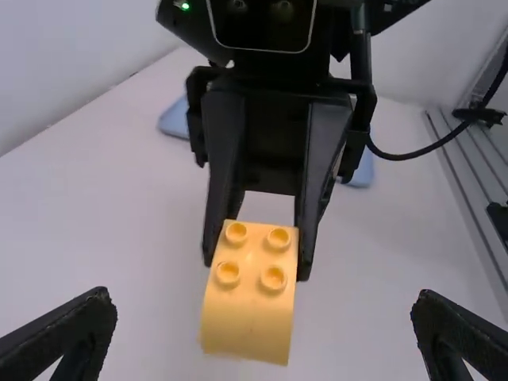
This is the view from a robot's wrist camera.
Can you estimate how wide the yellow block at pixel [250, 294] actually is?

3.0 cm

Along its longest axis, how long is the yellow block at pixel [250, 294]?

4.7 cm

